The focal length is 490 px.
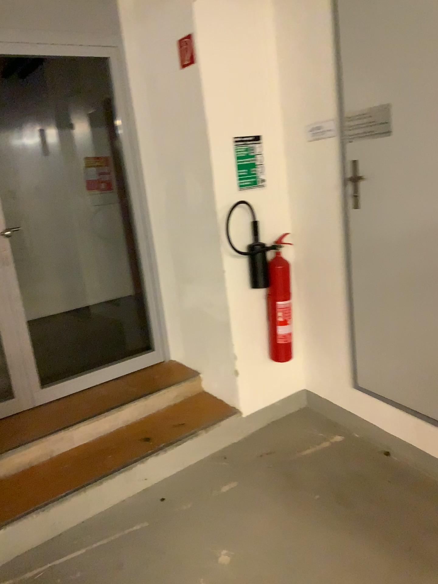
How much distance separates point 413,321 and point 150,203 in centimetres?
177

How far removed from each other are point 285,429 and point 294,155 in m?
1.58

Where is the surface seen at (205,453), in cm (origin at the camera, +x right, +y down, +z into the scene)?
(-7, 93, 269)

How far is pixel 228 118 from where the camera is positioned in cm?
257

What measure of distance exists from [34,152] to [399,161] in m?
3.91

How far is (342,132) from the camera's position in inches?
92.3

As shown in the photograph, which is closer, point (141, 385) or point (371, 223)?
point (371, 223)

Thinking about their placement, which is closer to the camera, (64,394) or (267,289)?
(267,289)

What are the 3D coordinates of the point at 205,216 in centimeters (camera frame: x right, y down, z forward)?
(-7, -38, 268)

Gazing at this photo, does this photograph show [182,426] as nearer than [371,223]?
No

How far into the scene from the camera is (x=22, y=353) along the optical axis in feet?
9.32

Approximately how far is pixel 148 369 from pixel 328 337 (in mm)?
1232

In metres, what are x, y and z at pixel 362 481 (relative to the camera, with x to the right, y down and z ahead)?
(0.70, 0.94, 2.33)

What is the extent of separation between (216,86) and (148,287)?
1.38 metres

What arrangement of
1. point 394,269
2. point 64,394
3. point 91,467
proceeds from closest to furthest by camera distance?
point 394,269
point 91,467
point 64,394

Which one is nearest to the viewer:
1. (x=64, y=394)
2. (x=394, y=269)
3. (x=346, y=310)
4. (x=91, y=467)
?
(x=394, y=269)

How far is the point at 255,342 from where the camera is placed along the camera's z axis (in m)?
2.85

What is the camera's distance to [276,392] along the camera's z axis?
3.00 m

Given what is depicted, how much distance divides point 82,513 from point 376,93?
7.63ft

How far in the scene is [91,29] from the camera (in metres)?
2.82

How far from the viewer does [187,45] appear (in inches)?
97.0

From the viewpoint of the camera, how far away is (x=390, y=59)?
6.58 feet

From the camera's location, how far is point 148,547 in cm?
208
